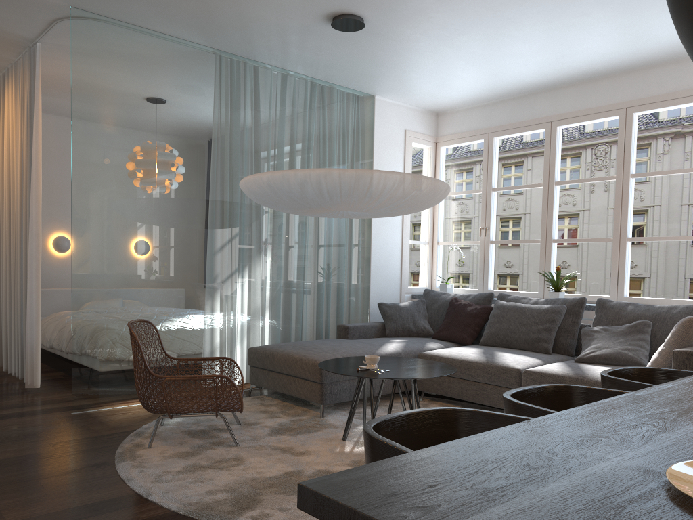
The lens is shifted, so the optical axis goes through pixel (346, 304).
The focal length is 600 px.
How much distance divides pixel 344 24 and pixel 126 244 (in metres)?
2.21

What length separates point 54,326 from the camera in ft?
18.4

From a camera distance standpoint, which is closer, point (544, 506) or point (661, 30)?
point (544, 506)

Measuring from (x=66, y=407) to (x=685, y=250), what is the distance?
5919cm

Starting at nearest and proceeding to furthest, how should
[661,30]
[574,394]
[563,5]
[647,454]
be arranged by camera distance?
[647,454] → [574,394] → [563,5] → [661,30]

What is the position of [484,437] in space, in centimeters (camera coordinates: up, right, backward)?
(-30, 32, -138)

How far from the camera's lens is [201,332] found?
15.9ft

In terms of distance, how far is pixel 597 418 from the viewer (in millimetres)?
1584

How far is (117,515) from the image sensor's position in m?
2.52

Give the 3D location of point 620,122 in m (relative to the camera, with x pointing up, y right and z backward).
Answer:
(1.55, 2.33, -5.08)

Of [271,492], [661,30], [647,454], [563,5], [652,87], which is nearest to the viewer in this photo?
[647,454]

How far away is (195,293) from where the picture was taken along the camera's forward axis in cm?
478

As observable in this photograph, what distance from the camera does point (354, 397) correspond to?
3.71 meters

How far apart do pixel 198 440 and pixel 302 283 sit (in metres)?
2.18

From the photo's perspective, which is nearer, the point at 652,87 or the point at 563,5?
the point at 563,5

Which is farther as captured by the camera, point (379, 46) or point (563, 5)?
point (379, 46)

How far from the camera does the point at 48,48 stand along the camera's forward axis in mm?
4851

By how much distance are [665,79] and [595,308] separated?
194cm

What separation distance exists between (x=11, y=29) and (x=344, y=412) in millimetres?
3781

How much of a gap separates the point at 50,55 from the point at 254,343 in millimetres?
2953

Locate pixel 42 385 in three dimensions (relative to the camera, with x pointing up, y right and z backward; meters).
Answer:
(-0.69, -2.62, -5.15)

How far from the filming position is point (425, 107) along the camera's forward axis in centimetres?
635

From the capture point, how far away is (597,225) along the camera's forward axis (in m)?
59.5
